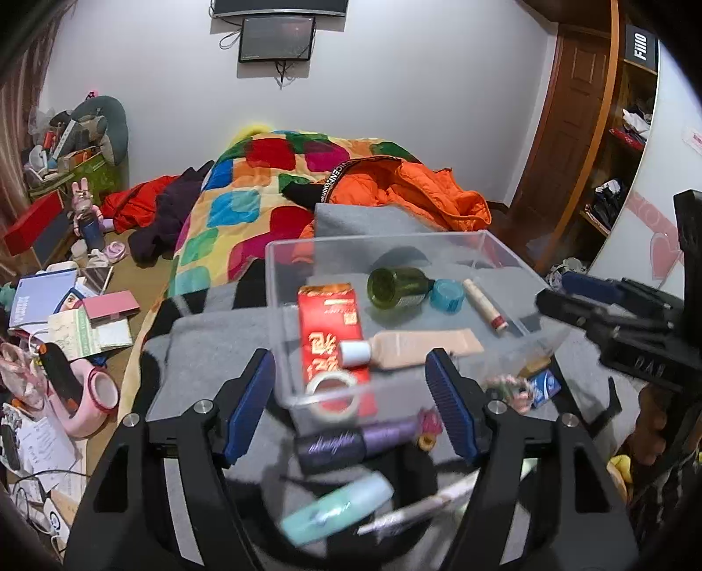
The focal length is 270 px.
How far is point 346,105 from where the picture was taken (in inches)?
55.10

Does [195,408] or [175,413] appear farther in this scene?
[175,413]

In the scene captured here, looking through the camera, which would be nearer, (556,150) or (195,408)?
(195,408)

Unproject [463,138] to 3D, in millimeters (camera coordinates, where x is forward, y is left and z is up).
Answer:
(1712, -848, 1103)

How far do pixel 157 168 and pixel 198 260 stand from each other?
4.710ft

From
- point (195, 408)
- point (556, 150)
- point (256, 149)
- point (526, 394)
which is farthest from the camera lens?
point (556, 150)

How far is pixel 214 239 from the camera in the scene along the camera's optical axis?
49.0 cm

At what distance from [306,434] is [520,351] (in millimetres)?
168

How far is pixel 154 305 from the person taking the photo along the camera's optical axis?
1.477 feet

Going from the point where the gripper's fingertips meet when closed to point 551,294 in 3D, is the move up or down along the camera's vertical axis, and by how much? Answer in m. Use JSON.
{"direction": "up", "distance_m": 0.027}

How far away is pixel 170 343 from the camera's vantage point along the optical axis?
22.2 centimetres

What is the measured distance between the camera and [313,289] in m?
0.256

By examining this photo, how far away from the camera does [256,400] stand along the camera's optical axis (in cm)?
8.8

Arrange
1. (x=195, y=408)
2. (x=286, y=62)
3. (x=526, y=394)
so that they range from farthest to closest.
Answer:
(x=286, y=62) > (x=526, y=394) > (x=195, y=408)

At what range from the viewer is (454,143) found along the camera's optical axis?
5.686 feet

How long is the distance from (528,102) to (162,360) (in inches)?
104.80

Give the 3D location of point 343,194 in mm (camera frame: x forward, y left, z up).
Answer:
(512, 16, 175)

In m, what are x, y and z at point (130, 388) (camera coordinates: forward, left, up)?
(0.296, 0.353, -0.166)

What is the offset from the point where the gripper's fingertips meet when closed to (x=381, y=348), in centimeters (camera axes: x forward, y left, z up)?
(8.9, -2.6, -1.9)

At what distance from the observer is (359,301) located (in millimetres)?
290

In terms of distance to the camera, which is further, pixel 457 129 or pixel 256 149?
pixel 457 129

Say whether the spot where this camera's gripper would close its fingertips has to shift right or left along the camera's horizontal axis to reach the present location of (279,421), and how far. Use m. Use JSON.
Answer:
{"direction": "left", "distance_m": 0.053}

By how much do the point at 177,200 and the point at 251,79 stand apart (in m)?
1.004

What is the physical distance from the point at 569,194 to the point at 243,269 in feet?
7.203

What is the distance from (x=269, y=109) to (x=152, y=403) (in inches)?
63.98

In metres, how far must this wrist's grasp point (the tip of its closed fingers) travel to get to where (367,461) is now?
0.092

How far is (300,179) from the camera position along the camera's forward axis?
70.2 cm
